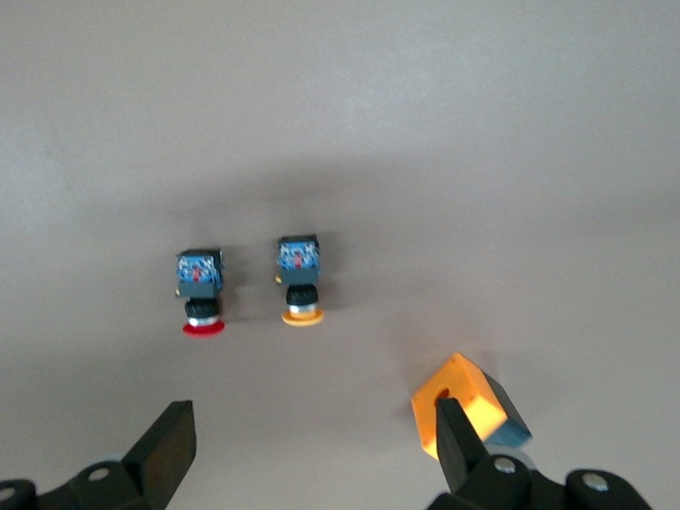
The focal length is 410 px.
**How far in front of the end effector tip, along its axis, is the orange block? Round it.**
20 centimetres

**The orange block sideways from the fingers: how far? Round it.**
12 centimetres to the right

